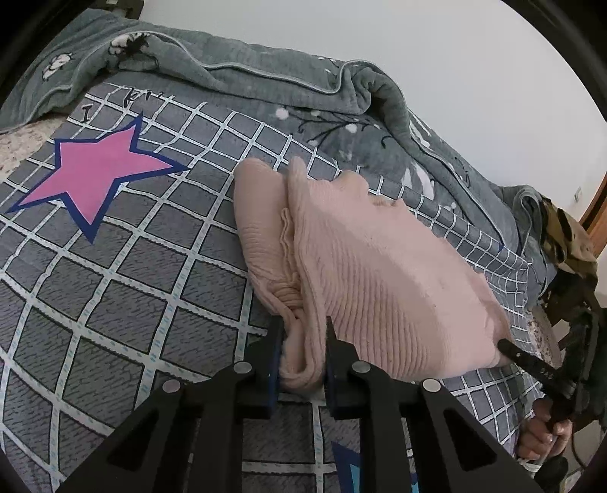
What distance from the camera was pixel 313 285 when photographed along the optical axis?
11.8 cm

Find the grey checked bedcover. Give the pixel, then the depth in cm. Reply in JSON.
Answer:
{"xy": [132, 303], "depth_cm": 9.6}

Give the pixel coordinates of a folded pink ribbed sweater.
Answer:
(379,272)

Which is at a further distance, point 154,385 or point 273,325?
point 273,325

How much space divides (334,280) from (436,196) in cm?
37.2

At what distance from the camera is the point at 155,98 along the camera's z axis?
0.192 meters

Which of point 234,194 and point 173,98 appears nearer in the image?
point 234,194

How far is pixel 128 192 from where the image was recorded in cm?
14.2

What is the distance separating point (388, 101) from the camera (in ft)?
1.008

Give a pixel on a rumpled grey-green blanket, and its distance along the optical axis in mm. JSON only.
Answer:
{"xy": [265, 83], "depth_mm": 267}

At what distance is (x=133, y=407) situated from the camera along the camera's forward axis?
65 millimetres

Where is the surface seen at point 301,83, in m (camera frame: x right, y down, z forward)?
(0.002, -0.279, 0.283)

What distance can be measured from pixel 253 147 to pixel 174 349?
0.811 feet

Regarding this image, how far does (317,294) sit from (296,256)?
0.027 metres

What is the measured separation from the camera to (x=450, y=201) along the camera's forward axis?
39.1cm

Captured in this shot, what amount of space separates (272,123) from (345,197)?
16.3cm

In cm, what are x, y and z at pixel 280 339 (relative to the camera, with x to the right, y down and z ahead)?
(-0.9, 3.4, 10.0)

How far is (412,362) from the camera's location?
0.116m

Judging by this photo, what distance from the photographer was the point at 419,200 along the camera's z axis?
1.191ft

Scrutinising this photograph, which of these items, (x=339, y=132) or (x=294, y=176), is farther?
(x=339, y=132)
